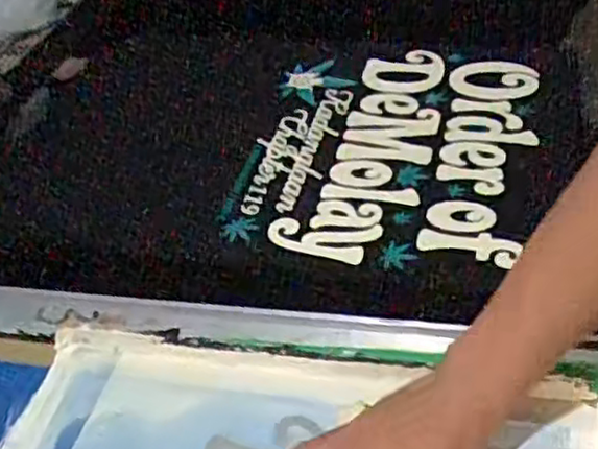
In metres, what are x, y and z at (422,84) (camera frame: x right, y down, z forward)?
(0.151, -0.172, 0.895)

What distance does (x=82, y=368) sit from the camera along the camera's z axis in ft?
2.137

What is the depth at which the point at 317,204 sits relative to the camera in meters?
0.772

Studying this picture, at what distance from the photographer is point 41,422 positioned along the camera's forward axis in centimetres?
62.2

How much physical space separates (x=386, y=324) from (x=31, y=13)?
84.5 cm

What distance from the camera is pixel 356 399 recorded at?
571mm

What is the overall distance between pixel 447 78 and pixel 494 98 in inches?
2.81

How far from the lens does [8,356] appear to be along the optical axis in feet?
2.248

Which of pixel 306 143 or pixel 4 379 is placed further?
pixel 306 143

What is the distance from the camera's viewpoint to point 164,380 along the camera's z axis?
0.621m

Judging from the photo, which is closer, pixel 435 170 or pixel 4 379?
pixel 4 379

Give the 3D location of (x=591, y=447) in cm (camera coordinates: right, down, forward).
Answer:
(20.0, 15.2, 49.9)

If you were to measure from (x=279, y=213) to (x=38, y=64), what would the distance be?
538mm

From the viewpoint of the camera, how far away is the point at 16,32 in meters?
1.128

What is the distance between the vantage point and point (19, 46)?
3.572 ft

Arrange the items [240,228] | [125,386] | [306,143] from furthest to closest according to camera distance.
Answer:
[306,143], [240,228], [125,386]

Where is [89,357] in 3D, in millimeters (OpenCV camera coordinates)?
(-178, 113, 658)

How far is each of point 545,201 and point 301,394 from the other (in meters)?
0.317

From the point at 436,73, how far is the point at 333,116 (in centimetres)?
14.2

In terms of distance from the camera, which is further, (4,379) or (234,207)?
(234,207)

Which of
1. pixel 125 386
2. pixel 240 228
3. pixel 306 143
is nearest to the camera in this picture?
pixel 125 386

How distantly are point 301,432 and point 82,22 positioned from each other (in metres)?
0.868

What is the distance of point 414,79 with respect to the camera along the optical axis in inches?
35.71
